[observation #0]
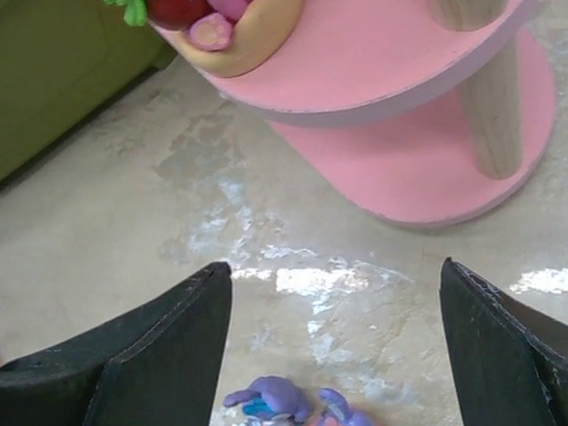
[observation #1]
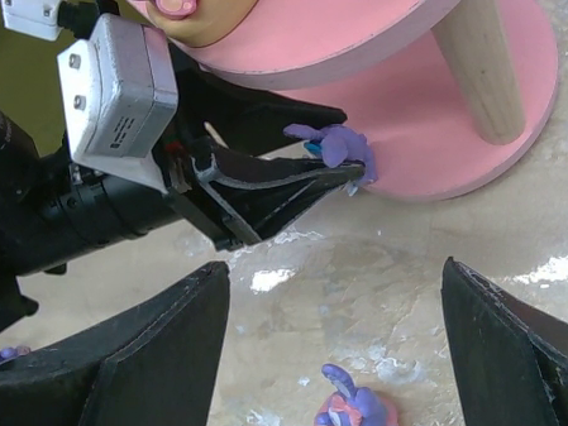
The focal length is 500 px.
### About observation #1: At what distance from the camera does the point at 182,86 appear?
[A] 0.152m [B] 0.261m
B

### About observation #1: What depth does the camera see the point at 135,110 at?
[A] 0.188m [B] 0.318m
A

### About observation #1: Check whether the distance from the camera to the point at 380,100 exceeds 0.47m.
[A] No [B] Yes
A

